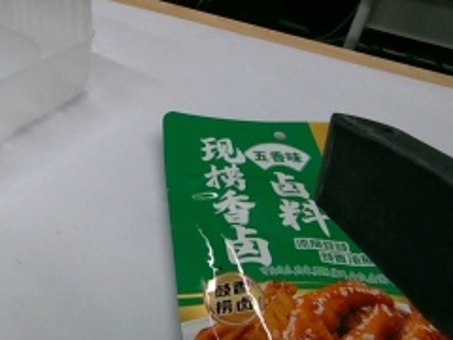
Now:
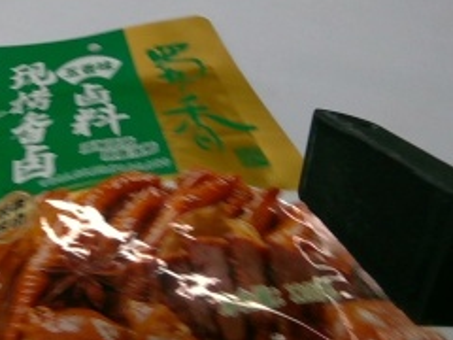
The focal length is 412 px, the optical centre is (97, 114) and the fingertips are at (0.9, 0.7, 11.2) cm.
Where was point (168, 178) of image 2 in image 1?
[399, 299]
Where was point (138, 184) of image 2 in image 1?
[366, 297]
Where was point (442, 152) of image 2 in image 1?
out of view
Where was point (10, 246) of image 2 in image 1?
[241, 330]
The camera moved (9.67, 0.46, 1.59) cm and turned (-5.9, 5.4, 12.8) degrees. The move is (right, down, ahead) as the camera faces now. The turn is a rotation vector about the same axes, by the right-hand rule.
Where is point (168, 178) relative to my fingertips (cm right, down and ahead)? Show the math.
Same point in image 1: (399, 299)
Lens distortion: small
Without the rotation = (399, 299) rotated by (5.9, -5.4, -12.8) degrees = (361, 181)
Shift in x = 361 − 168 = 193 px
Pixels from centre = 361 − 97 = 264 px
Depth = (focal length × move right − pixels from centre × move ahead) / shift = (412 × 9.67 − 264 × 1.59) / 193 = (3984.04 − 419.76) / 193 = 3564.28 / 193 = 18.5 cm
Right of the camera = (x − centre x) × depth / focal length = (168 − 97) × 18.5 / 412 = 3.2 cm
Down from the camera = (y − centre y) × depth / focal length = (178 − 114) × 18.5 / 412 = 2.9 cm
From the fingertips = (right, down, depth) − fingertips = (3.2, 2.9, 18.5) − (0.9, 0.7, 11.2) = (2.3, 2.2, 7.3) cm
Would closing now pinch that exact spot? no
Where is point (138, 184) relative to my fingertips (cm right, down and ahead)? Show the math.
Same point in image 1: (366, 297)
Lens distortion: small
Without the rotation = (366, 297) rotated by (5.9, -5.4, -12.8) degrees = (333, 186)
Shift in x = 333 − 138 = 195 px
Pixels from centre = 333 − 97 = 236 px
Depth = (focal length × move right − pixels from centre × move ahead) / shift = (412 × 9.67 − 236 × 1.59) / 195 = (3984.04 − 375.24) / 195 = 3608.8 / 195 = 18.5 cm
Right of the camera = (x − centre x) × depth / focal length = (138 − 97) × 18.5 / 412 = 1.8 cm
Down from the camera = (y − centre y) × depth / focal length = (184 − 114) × 18.5 / 412 = 3.1 cm
From the fingertips = (right, down, depth) − fingertips = (1.8, 3.1, 18.5) − (0.9, 0.7, 11.2) = (0.9, 2.4, 7.3) cm
Would closing now pinch that exact spot? no
